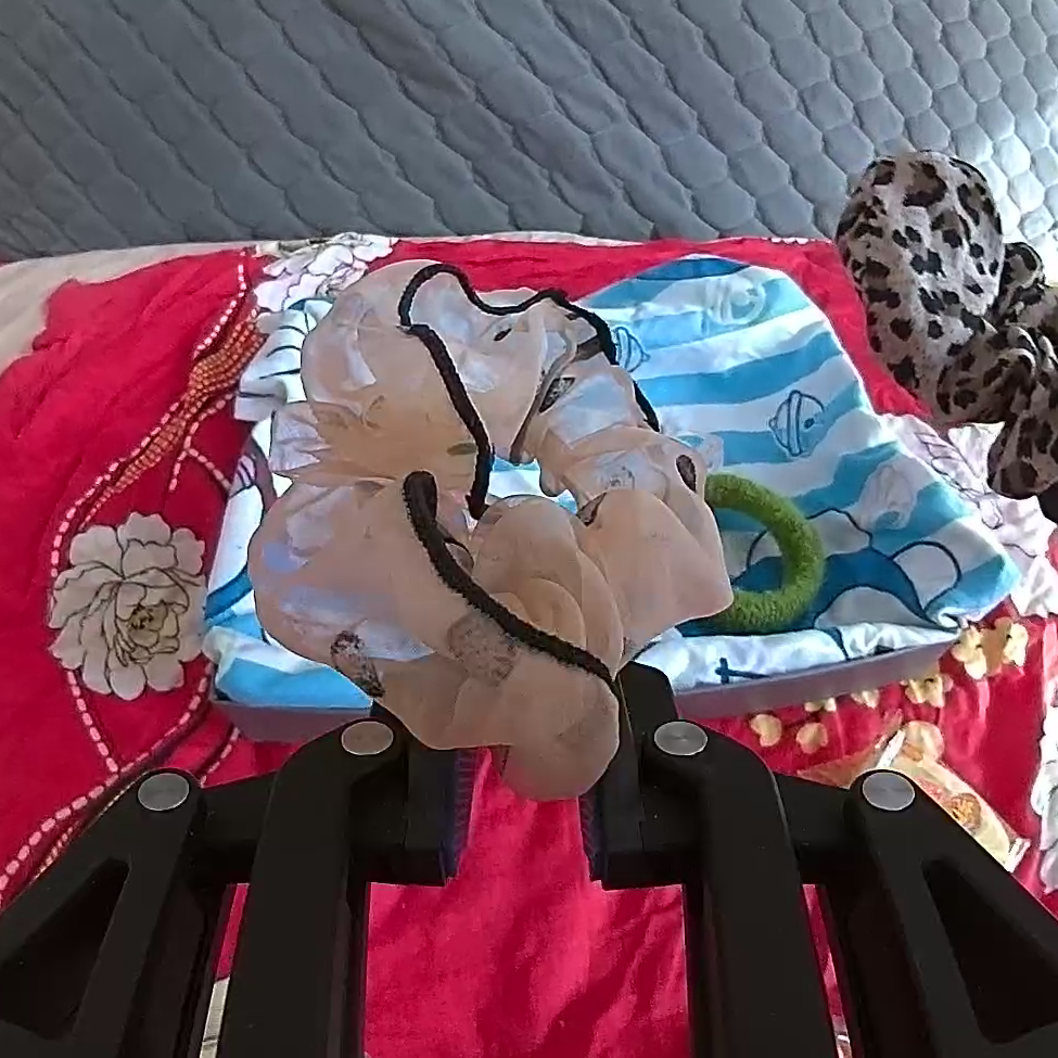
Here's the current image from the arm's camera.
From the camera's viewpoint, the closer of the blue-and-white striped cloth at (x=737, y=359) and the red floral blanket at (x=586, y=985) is the red floral blanket.
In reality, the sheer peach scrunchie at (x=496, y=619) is 67 millimetres wide.
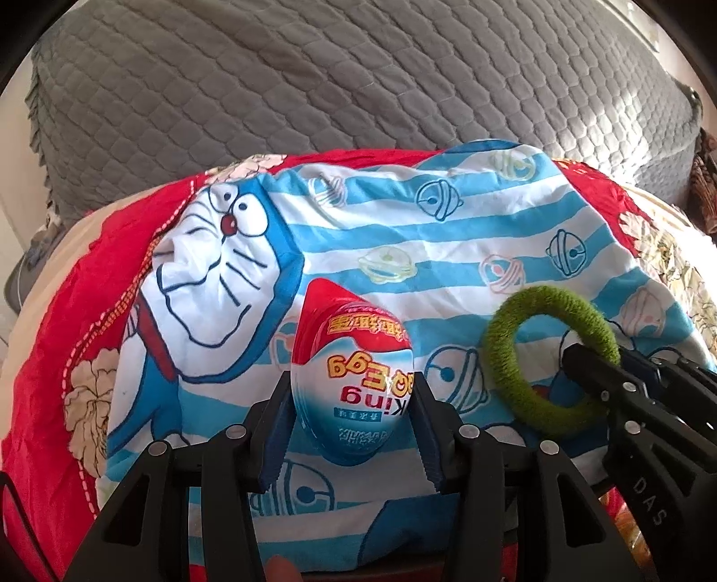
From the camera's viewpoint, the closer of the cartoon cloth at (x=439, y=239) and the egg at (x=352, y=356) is the egg.
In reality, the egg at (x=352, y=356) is 45 millimetres wide.
